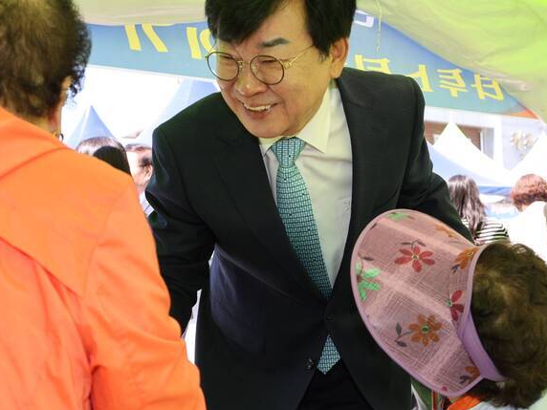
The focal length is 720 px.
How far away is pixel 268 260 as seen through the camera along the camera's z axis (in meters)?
1.19

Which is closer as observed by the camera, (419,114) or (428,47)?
(419,114)

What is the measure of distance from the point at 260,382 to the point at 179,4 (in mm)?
1429

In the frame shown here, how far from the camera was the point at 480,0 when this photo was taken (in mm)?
3013

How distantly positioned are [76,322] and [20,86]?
23 cm

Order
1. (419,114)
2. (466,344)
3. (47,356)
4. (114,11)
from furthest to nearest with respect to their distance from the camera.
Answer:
(114,11), (419,114), (466,344), (47,356)

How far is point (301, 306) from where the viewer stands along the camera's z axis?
122 cm

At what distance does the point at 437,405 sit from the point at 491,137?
110 inches

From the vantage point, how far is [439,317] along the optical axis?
1.10 meters

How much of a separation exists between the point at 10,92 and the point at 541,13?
2.99 metres

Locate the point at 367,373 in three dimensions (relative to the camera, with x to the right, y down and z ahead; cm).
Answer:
(16, 29, 125)

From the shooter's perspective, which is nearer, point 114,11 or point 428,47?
point 114,11

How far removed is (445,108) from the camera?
10.7 ft

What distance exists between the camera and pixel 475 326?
1.07m

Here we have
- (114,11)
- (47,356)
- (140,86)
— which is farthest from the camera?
(140,86)

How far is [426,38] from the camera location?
9.75ft

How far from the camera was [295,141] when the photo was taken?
4.08 ft

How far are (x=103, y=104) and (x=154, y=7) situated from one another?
1.47 feet

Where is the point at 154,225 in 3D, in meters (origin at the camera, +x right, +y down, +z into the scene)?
(-0.21, 0.03, 1.24)

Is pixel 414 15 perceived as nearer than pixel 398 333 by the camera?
No

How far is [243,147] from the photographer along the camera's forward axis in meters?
1.21

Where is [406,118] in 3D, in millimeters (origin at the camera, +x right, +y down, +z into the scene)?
(234, -151, 1301)

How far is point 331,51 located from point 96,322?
2.36 ft
